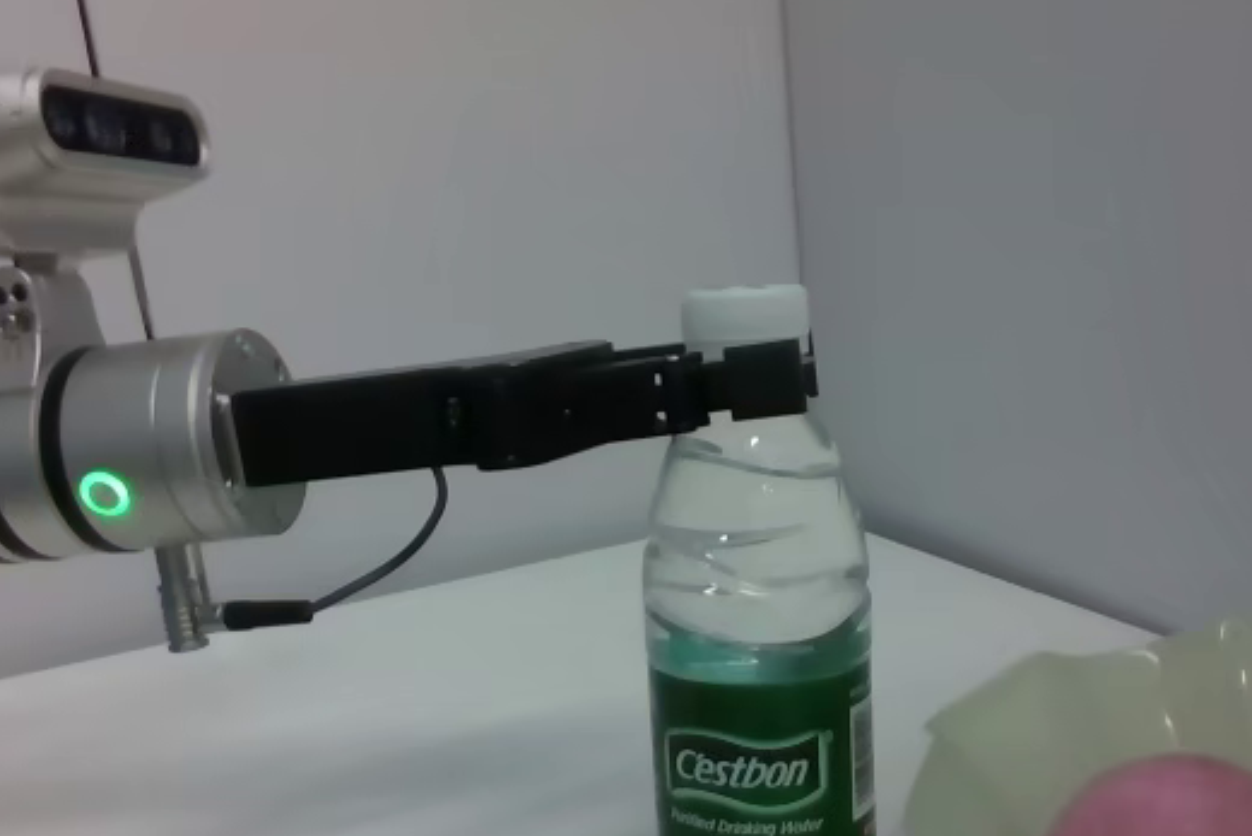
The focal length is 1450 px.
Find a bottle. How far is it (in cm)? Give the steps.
Pixel: (754, 555)
Edge pixels: (653, 703), (867, 691)
Size in the image = sqrt((867 - 653)^2 + (703 - 691)^2) = 214 px
Real size ≈ 5.5 cm
Depth = focal length * real size / size in the image = 1450 * 5.5 / 214 = 37.3 cm
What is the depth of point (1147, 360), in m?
0.593
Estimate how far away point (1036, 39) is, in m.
0.616
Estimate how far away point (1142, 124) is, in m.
0.568
